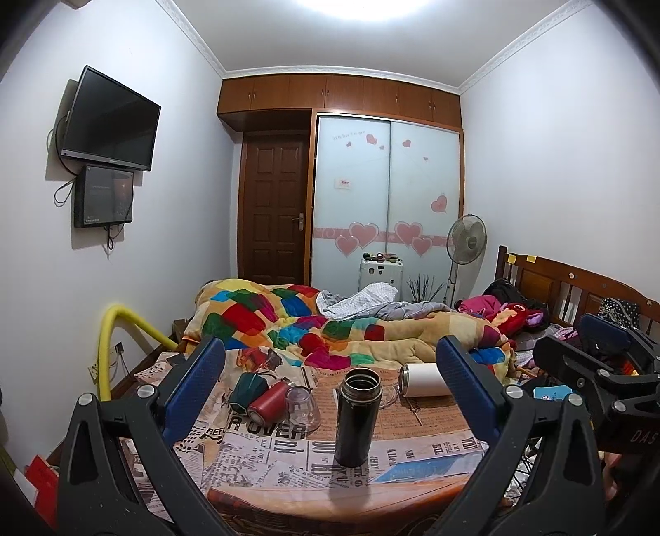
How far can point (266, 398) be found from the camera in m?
0.471

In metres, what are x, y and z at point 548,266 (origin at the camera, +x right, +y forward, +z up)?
(1.311, 1.107, -0.007)

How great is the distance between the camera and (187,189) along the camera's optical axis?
1840mm

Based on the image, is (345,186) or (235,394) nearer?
(235,394)

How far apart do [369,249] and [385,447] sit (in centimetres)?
211.2

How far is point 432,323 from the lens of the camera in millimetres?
930

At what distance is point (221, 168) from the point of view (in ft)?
8.241

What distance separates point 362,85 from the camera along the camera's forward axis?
2063 millimetres

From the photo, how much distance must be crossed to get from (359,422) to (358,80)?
273.5 centimetres

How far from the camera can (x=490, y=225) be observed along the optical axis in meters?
1.842

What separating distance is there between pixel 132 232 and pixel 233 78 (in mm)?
1989

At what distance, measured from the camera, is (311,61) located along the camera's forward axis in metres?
1.890

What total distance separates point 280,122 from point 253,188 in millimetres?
860

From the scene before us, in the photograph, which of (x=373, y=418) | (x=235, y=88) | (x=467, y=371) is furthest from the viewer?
(x=235, y=88)

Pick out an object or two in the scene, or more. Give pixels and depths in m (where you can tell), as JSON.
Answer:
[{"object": "colourful quilt", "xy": [309, 322], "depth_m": 1.105}, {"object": "black flask", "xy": [355, 417], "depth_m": 0.321}, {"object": "red cup", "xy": [268, 405], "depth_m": 0.453}, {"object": "green cup", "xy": [247, 391], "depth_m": 0.481}, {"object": "yellow pipe", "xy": [104, 351]}, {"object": "white cup", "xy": [422, 379], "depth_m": 0.517}]

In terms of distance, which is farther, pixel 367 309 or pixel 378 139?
pixel 378 139

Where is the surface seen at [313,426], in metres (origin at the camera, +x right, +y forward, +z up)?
(-0.035, 0.458, -0.339)

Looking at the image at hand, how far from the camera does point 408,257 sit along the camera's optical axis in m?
2.428
